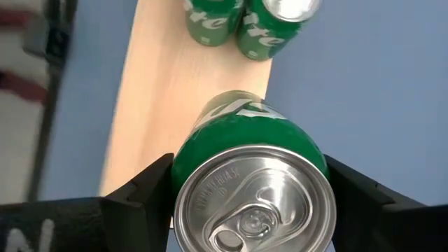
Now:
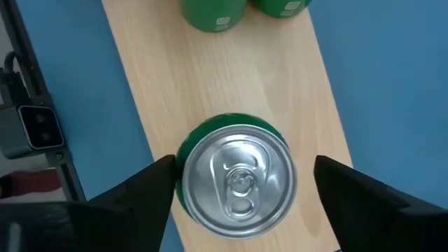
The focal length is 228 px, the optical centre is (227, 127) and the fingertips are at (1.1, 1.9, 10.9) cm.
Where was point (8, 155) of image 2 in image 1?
[26, 47]
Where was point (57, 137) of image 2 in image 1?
[62, 55]
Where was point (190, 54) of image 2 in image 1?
[178, 49]
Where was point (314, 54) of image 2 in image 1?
[260, 93]
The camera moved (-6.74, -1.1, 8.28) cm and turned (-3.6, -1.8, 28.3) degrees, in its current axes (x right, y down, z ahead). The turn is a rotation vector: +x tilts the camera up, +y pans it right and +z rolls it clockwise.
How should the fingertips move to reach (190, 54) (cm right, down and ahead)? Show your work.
In image 1: (178, 49)
Lens distortion: small
Without the rotation = (178, 49) rotated by (3.6, 1.8, -28.3) degrees = (149, 66)
Parallax in x = 149 - 190 = -41 px
Pixels from centre = 149 - 227 = -78 px
Depth = (focal length · move right - pixels from centre · move ahead) / parallax = (228 · (-6.74) - (-78) · 8.28) / (-41) = (-1536.72 - (-645.84)) / (-41) = -890.88 / (-41) = 21.7 cm
Right of the camera = (x - centre x) · depth / focal length = (190 - 227) · 21.7 / 228 = -3.5 cm
Down from the camera = (y - centre y) · depth / focal length = (54 - 127) · 21.7 / 228 = -6.9 cm
Offset = (right, down, depth) - fingertips = (-3.5, -6.9, 21.7) - (1.1, 1.9, 10.9) = (-4.6, -8.8, 10.8) cm
Is that point where the fingertips would close? no
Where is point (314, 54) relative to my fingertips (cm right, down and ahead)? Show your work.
In image 1: (260, 93)
Lens distortion: small
Without the rotation = (260, 93) rotated by (3.6, 1.8, -28.3) degrees = (244, 65)
Parallax in x = 244 - 314 = -70 px
Pixels from centre = 244 - 227 = 17 px
Depth = (focal length · move right - pixels from centre · move ahead) / parallax = (228 · (-6.74) - 17 · 8.28) / (-70) = (-1536.72 - 140.76) / (-70) = -1677.48 / (-70) = 24.0 cm
Right of the camera = (x - centre x) · depth / focal length = (314 - 227) · 24.0 / 228 = 9.2 cm
Down from the camera = (y - centre y) · depth / focal length = (54 - 127) · 24.0 / 228 = -7.7 cm
Offset = (right, down, depth) - fingertips = (9.2, -7.7, 24.0) - (1.1, 1.9, 10.9) = (8.1, -9.6, 13.1) cm
Is that point where the fingertips would close? no
